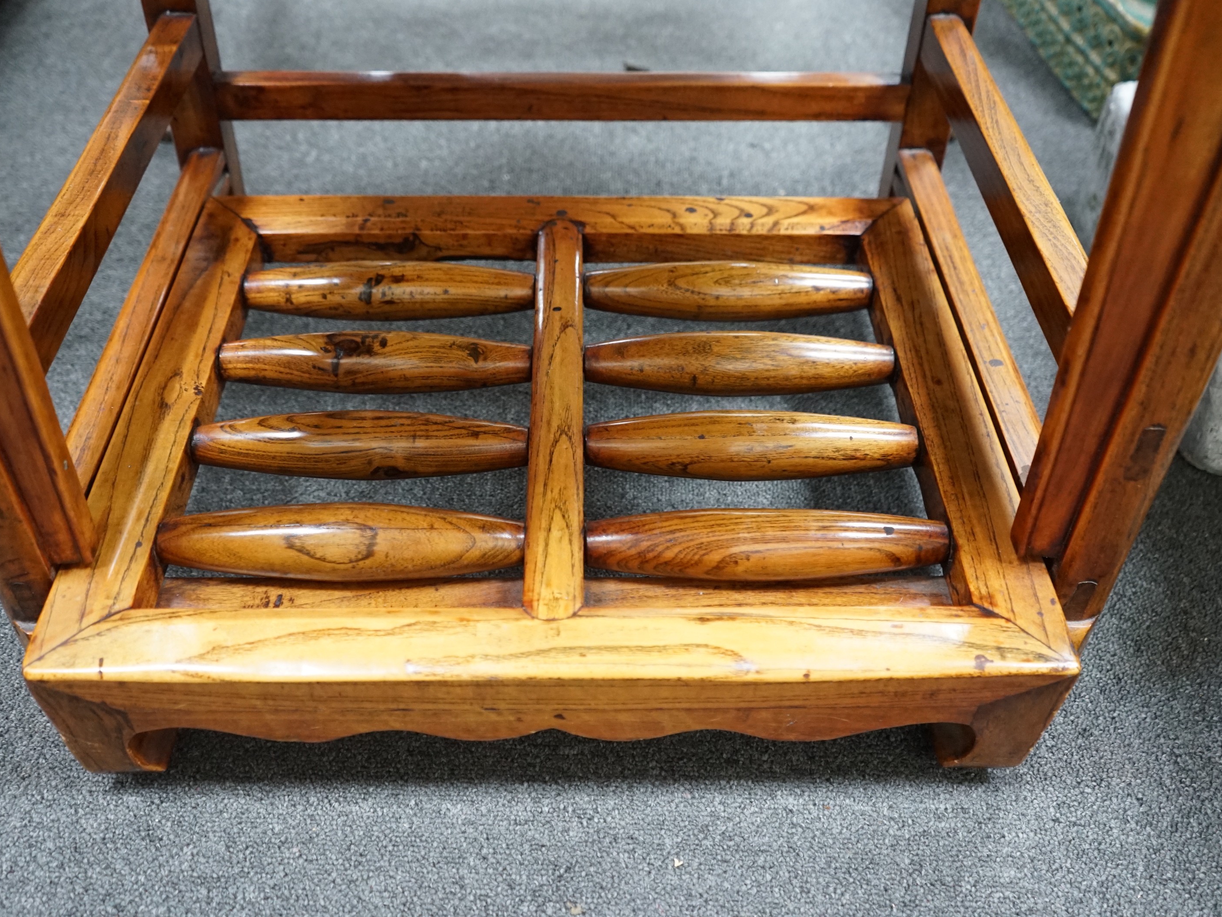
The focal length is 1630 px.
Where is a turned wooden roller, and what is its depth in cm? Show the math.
Pixel: (340, 541)
Edge pixels: (160, 541), (522, 544)
Apparent span = sqrt((522 - 160)^2 + (544 - 541)^2) = 362 px
Actual span: about 20.0 cm
Depth = focal length * actual span / apparent span = 1630 * 20.0 / 362 = 90.1 cm
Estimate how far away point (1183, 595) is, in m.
1.037
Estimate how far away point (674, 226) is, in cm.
112.6
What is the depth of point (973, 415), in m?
0.974
